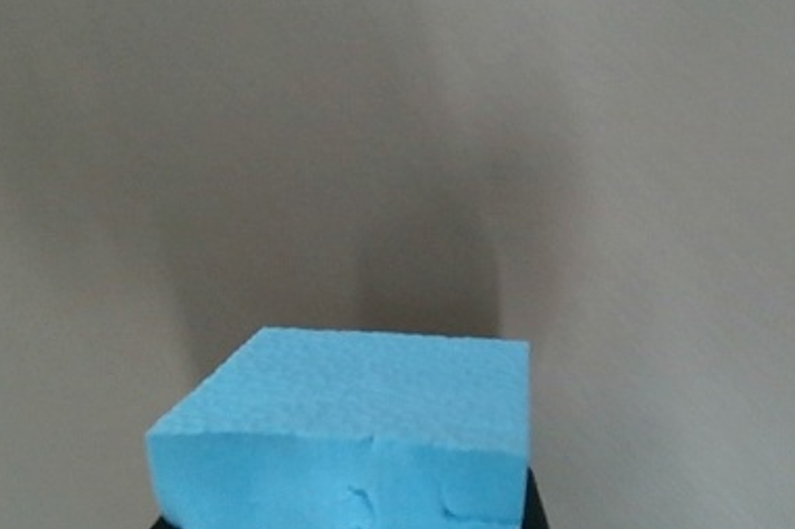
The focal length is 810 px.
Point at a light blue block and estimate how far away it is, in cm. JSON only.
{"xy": [338, 473], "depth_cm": 12.5}
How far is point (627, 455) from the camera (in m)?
0.19
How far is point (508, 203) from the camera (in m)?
0.19
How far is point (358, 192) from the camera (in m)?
0.19
